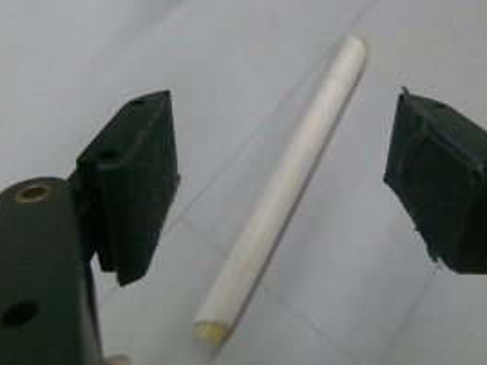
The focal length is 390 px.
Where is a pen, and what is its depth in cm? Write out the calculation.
Location: (290, 179)
Edges: (205, 341), (366, 40)
Span in pixels = √((366 − 205)² + (341 − 40)²) = 341 px
Physical span ≈ 14.5 cm
Depth = focal length × physical span / span in pixels = 390 × 14.5 / 341 = 16.6 cm
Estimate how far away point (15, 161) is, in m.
0.174
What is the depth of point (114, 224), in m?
0.079
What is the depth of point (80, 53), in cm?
19.8
